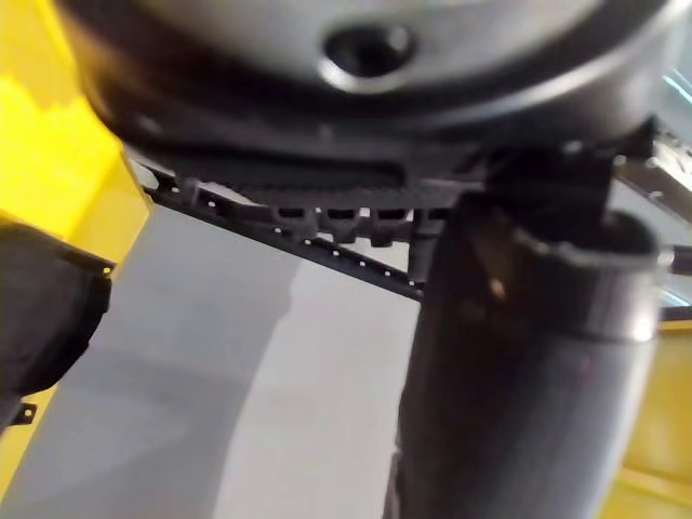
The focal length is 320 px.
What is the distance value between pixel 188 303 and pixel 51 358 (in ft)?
0.791

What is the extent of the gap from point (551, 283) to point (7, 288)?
32.1 cm

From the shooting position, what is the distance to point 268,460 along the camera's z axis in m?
0.521

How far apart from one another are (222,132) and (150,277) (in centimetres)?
53.2

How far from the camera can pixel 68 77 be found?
226mm

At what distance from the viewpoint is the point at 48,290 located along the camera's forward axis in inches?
9.76

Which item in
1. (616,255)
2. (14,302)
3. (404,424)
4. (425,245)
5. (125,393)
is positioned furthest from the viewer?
(125,393)

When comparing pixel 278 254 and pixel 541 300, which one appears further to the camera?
pixel 278 254

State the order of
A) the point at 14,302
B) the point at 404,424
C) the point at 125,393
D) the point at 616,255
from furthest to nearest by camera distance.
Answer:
the point at 125,393, the point at 14,302, the point at 404,424, the point at 616,255

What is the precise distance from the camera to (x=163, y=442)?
47.2 centimetres

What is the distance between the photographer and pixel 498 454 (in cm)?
5.0

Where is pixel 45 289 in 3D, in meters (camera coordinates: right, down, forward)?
(-0.242, 0.008, 0.246)

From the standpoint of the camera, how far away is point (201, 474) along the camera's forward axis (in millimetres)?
485

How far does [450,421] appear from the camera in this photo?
0.055 m

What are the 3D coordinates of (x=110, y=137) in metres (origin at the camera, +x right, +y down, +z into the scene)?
(-0.251, -0.141, 0.322)

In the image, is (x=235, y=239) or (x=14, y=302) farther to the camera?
(x=235, y=239)

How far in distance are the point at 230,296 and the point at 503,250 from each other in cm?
53.7

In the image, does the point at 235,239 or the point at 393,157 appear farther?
the point at 235,239

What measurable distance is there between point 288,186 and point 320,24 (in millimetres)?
27

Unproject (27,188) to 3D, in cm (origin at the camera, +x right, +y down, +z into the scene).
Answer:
(-23.9, -6.4, 22.7)

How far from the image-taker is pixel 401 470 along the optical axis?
0.066 metres

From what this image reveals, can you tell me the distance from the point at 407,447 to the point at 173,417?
53.5 cm

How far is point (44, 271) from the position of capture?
0.786 feet
